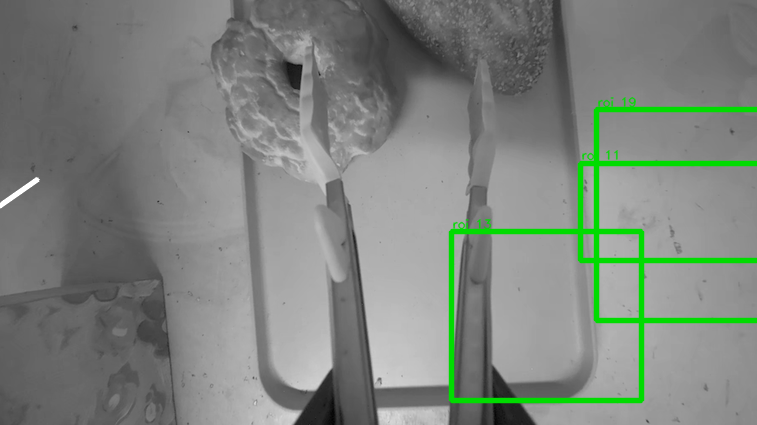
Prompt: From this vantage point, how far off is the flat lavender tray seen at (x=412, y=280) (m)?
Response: Approx. 0.236 m.

